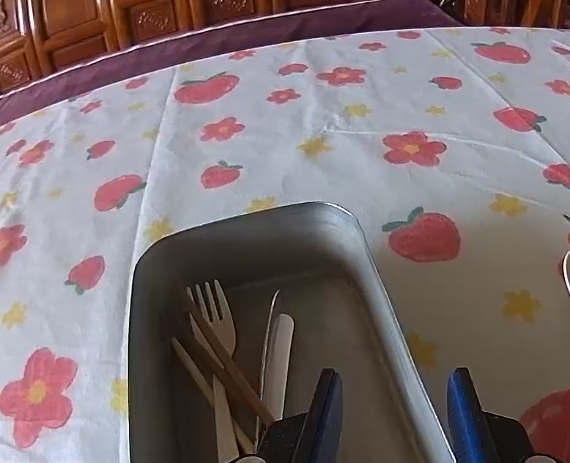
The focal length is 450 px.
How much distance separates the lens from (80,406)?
0.780ft

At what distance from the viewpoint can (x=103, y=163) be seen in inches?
17.19

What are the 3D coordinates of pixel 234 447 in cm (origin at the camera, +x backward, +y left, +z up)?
(-19.3, 2.8, -9.9)

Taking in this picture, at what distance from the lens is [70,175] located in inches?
17.10

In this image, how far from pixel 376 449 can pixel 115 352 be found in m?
0.168

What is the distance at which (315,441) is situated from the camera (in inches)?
3.47

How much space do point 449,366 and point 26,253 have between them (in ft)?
1.153

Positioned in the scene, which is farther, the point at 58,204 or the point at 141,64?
the point at 141,64

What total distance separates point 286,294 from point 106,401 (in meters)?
0.128

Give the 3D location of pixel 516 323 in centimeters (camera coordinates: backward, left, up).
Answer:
(-22.8, -13.1, -5.2)

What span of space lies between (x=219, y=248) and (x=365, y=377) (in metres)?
0.107

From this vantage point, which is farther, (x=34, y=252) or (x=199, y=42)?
(x=199, y=42)

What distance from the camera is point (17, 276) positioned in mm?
335

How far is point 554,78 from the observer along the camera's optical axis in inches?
17.82

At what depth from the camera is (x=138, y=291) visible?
22.5 cm

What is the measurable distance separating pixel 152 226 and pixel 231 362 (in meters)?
0.151

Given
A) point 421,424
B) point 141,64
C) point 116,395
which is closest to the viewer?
point 421,424

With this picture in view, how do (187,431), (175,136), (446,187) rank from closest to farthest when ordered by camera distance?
(187,431) < (446,187) < (175,136)

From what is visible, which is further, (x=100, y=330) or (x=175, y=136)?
(x=175, y=136)

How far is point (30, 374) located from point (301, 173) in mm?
255

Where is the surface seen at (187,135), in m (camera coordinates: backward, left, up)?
(-0.441, 0.100, 0.095)

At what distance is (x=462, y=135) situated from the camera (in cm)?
37.5

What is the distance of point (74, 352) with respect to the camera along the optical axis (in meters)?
0.268
